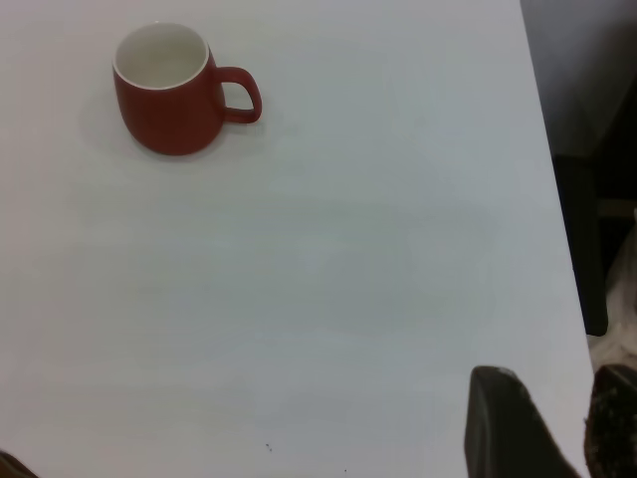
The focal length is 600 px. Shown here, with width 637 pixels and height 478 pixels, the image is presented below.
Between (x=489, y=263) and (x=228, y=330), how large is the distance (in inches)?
9.11

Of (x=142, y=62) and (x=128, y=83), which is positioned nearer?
(x=128, y=83)

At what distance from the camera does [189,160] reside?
56.9 centimetres

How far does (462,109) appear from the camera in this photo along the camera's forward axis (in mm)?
613

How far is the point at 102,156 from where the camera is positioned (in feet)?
1.86

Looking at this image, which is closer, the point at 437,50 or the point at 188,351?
the point at 188,351

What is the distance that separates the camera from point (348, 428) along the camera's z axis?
0.46 m

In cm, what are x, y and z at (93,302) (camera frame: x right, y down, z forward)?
(-17.9, 4.7, 49.6)

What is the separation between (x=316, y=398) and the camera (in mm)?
466

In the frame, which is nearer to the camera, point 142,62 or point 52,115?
point 142,62

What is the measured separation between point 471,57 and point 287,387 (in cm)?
40.5

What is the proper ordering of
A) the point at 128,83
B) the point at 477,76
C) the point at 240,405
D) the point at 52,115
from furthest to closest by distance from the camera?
the point at 477,76 > the point at 52,115 > the point at 128,83 > the point at 240,405

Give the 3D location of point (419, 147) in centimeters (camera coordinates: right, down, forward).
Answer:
(10.3, -9.3, 58.8)

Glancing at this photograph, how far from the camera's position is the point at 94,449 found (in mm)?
441

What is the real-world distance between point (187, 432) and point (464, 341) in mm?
228

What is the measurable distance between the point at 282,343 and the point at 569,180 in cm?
58.2

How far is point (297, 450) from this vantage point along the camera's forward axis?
447 millimetres

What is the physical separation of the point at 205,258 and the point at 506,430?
0.44m

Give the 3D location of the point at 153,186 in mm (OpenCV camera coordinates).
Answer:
(-145, -52, 553)

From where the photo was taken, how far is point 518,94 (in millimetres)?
626

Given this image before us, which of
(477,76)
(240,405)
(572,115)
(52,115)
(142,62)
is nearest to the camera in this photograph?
(240,405)

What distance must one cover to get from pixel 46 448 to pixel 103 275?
5.52 inches

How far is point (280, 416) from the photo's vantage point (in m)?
0.46
